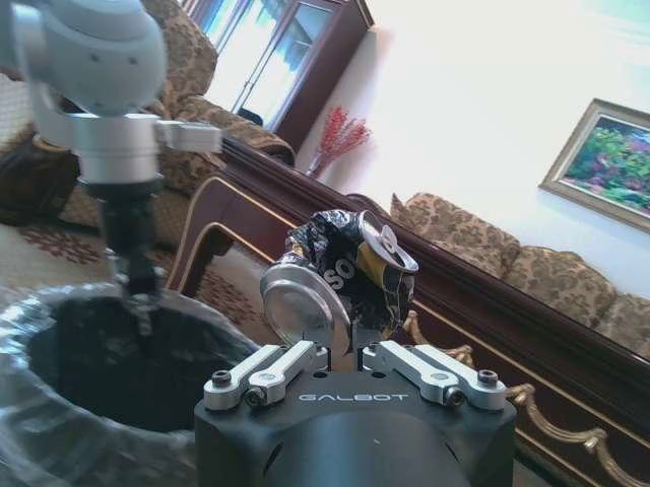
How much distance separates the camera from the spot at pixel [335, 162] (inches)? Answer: 126.6in
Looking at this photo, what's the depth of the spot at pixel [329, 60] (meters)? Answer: 3.105m
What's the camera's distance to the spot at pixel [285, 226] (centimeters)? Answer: 86.7cm
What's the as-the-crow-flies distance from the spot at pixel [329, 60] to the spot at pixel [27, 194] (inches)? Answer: 101.6in
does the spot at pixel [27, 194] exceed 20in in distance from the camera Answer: yes
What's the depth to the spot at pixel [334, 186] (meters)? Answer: 3.170m
